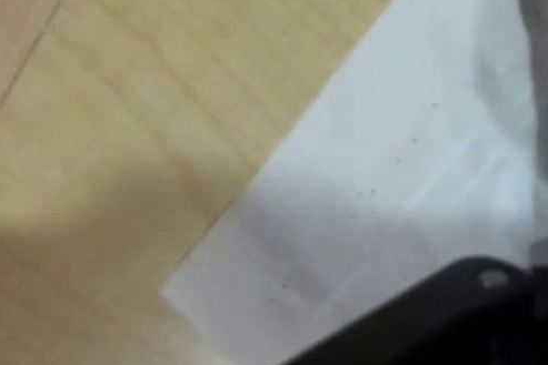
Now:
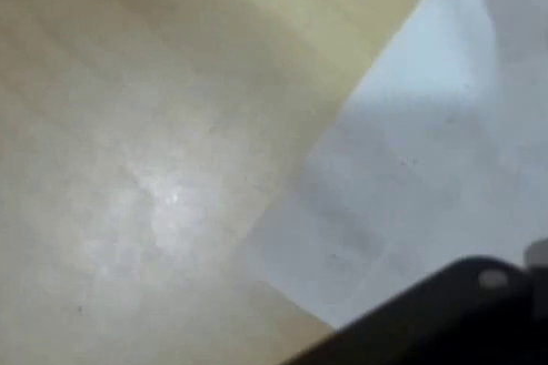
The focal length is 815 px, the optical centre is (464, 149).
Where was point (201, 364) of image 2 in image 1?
out of view
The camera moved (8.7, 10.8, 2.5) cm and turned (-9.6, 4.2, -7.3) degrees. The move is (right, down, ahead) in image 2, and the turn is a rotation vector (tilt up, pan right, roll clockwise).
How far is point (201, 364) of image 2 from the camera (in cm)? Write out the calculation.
In image 1: out of view, so can't triangulate
Depth by eye ≈ 21.9 cm
